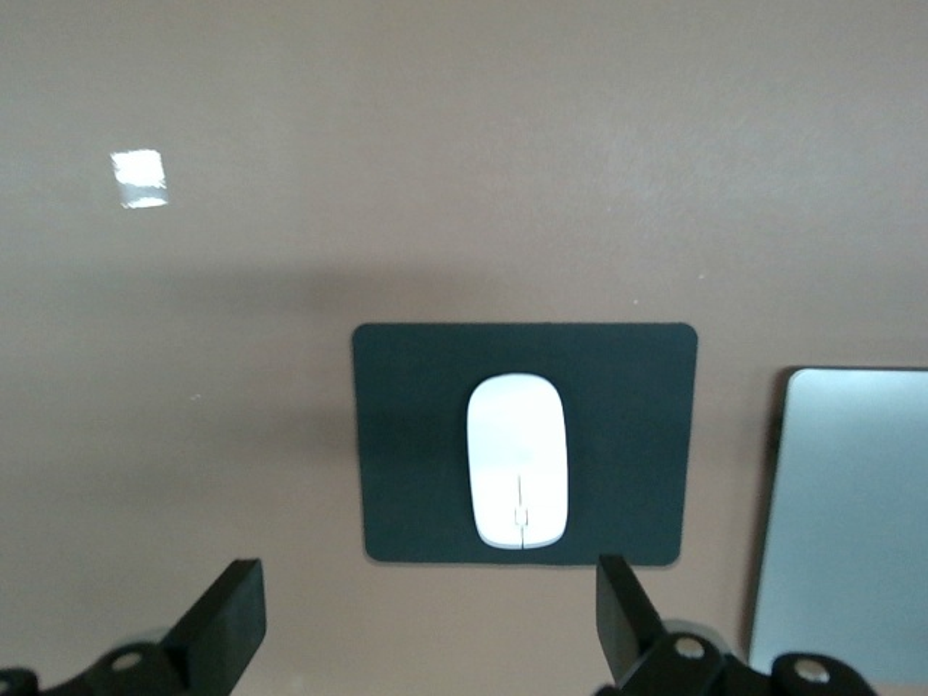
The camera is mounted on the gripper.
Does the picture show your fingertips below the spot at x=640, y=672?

nope

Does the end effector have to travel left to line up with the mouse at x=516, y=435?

nope

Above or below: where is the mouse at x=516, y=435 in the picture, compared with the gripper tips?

above

